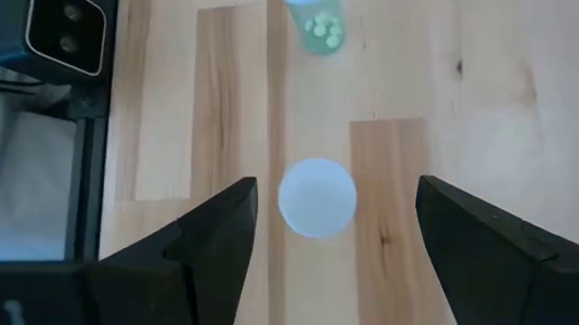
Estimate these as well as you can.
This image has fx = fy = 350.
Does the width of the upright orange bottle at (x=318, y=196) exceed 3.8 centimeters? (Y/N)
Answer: N
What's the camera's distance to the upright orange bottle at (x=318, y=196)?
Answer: 12 centimeters
